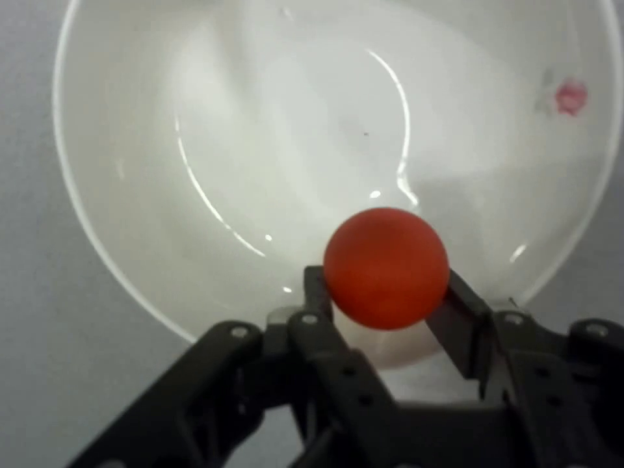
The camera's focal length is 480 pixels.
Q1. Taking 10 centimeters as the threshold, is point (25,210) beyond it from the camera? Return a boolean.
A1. True

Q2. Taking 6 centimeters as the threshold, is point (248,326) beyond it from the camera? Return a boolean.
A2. True

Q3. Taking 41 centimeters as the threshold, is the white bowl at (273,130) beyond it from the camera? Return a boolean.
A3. False

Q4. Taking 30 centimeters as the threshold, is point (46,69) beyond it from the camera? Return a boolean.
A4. False

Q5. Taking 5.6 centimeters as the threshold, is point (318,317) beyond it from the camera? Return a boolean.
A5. True

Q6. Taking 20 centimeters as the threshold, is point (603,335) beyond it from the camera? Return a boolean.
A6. False

